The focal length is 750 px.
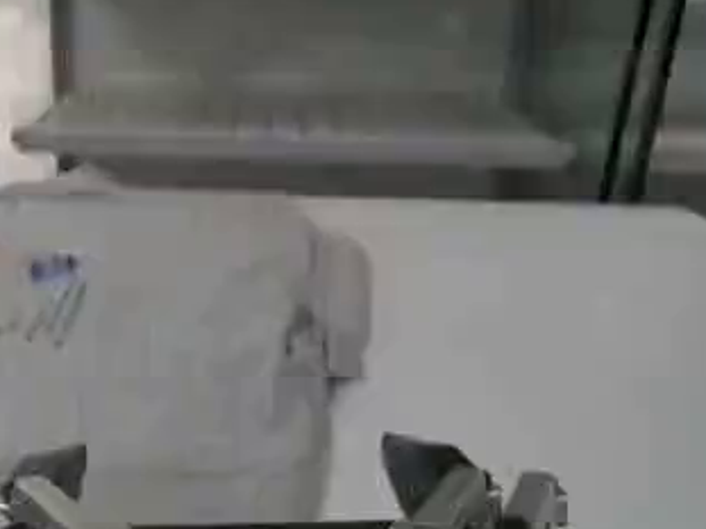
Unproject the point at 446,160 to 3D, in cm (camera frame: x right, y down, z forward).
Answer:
(14.1, -16.4, 124.2)

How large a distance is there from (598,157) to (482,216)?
605 millimetres

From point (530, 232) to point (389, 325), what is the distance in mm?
229

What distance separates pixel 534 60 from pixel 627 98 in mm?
417

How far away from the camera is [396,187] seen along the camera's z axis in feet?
5.227

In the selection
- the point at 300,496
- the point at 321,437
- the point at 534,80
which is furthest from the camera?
the point at 534,80

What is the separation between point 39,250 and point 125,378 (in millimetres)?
203

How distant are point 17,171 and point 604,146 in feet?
3.163

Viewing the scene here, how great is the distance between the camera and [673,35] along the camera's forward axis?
112.5 cm

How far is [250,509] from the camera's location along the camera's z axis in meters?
0.295

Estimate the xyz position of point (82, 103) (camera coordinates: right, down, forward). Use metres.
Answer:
(-0.506, -0.303, 1.361)

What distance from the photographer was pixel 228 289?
0.497 metres

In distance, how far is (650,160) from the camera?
1.185m

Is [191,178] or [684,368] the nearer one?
[684,368]

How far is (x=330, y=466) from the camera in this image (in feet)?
1.082

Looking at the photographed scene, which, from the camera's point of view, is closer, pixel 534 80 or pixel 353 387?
pixel 353 387

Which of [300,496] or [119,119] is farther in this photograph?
[119,119]

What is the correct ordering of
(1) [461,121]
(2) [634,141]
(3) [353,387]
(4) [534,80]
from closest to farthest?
1. (3) [353,387]
2. (2) [634,141]
3. (1) [461,121]
4. (4) [534,80]

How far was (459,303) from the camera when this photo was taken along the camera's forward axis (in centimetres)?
50.9

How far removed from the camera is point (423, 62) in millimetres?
1559

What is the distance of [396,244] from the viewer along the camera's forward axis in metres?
0.604

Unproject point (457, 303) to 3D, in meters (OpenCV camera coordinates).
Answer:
(0.066, 0.026, 0.509)

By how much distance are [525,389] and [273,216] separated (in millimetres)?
299
